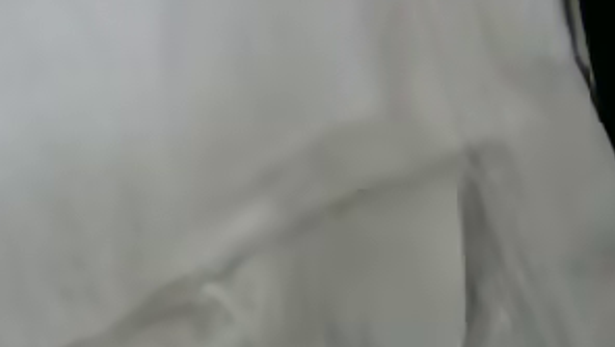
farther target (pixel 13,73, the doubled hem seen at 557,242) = pixel 13,73
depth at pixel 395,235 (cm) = 13.1
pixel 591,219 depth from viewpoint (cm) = 12.3
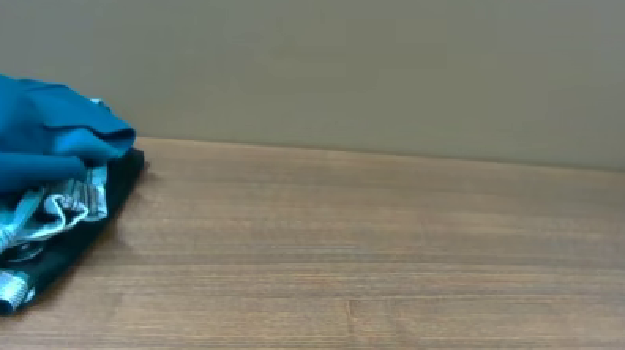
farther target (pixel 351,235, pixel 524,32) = pixel 524,32
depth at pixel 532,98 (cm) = 62.6
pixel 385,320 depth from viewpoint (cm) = 36.9
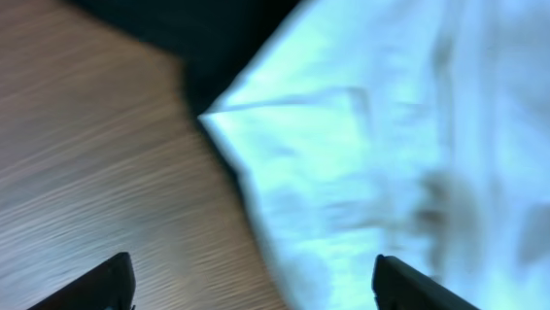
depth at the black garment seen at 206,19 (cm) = 17.7
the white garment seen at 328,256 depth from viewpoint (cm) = 16.4
